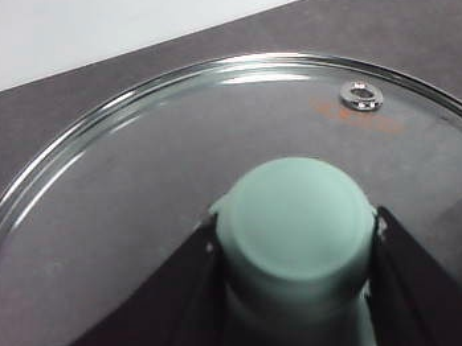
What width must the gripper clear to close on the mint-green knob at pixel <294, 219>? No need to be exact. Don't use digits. three centimetres
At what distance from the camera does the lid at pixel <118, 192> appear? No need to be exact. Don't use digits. sixteen centimetres
